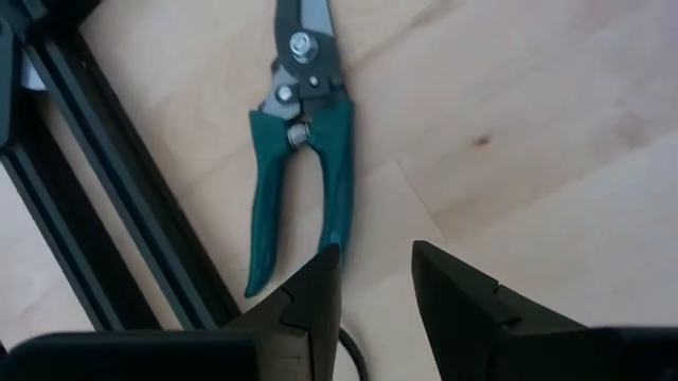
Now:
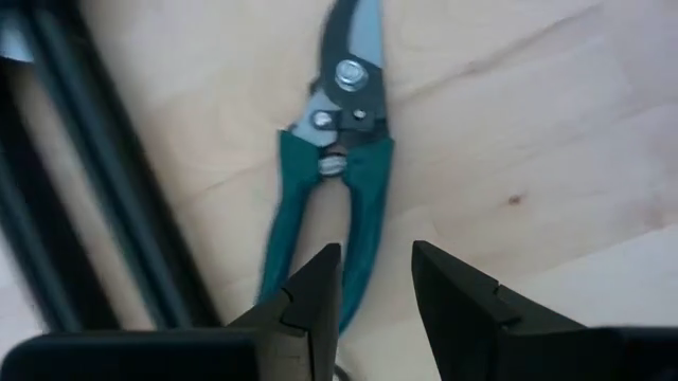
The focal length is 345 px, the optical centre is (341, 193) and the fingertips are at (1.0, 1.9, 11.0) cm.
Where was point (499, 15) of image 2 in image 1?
out of view
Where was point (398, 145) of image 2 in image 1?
[359, 106]
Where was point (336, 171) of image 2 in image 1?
[303, 139]
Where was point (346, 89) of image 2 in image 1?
[301, 61]
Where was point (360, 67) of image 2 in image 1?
[309, 38]
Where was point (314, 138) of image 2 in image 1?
[282, 112]
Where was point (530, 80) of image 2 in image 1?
[479, 19]
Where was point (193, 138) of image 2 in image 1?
[184, 131]
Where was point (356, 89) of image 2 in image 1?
[309, 60]
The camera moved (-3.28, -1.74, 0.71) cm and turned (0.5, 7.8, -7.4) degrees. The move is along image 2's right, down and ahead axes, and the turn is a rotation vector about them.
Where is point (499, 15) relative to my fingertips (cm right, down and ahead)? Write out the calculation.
In image 1: out of view, so can't triangulate
Depth by eye: about 14.2 cm
Right of the camera: about 6.6 cm
Down from the camera: about -7.5 cm
From the fingertips = (right, down, depth) - fingertips = (6.6, -7.5, 14.2) - (1.0, 1.9, 11.0) = (5.6, -9.4, 3.2) cm
Would the fingertips close on that exact spot? no
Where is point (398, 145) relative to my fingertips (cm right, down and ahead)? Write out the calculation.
In image 1: (359, 106)
Lens distortion: small
Corrected for the turn = (359, 106) rotated by (-0.5, -7.8, 7.4) degrees = (323, 109)
Parallax in x = 323 - 398 = -75 px
Pixels from centre = 323 - 341 = -18 px
Depth = (focal length * move right - pixels from centre * move ahead) / parallax = (345 * (-3.28) - (-18) * 0.71) / (-75) = (-1131.6 - (-12.78)) / (-75) = -1118.82 / (-75) = 14.9 cm
Right of the camera = (x - centre x) * depth / focal length = (398 - 341) * 14.9 / 345 = 2.5 cm
Down from the camera = (y - centre y) * depth / focal length = (145 - 193) * 14.9 / 345 = -2.1 cm
From the fingertips = (right, down, depth) - fingertips = (2.5, -2.1, 14.9) - (1.0, 1.9, 11.0) = (1.5, -4.0, 3.9) cm
Would the fingertips close on that exact spot? no
